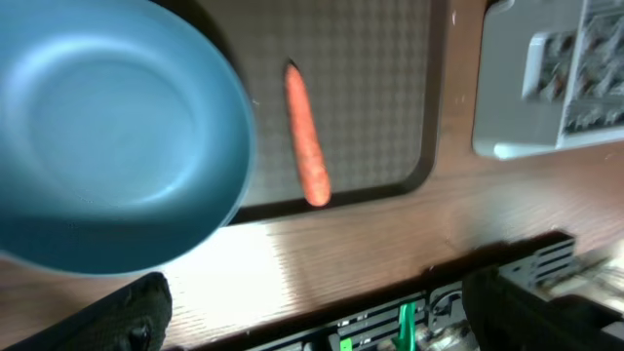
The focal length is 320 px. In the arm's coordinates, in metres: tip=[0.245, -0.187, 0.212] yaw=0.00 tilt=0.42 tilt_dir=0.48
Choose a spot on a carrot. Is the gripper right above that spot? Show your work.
Carrot: pixel (310, 161)
Spot straight below the gripper: (228, 160)
Offset right in the picture: about 0.073 m
Offset up in the picture: about -0.007 m
Picture right, in the arm's axes = (cos(yaw), sin(yaw)) = (cos(0.00), sin(0.00)) = (1.000, 0.000)
Picture up, in the arm's axes = (-sin(yaw), cos(yaw)) = (0.000, 1.000)
Move = offset right * picture right + offset up * picture up = 0.073 * (1.000, 0.000) + (-0.007) * (0.000, 1.000) = (0.073, -0.007) m
New position = tip + move = (0.245, -0.187) + (0.073, -0.007) = (0.318, -0.194) m
Distance to move = sqrt(0.073^2 + (-0.007)^2) = 0.073 m
Lined up (within 0.02 m)? 0.073 >= 0.02, so no
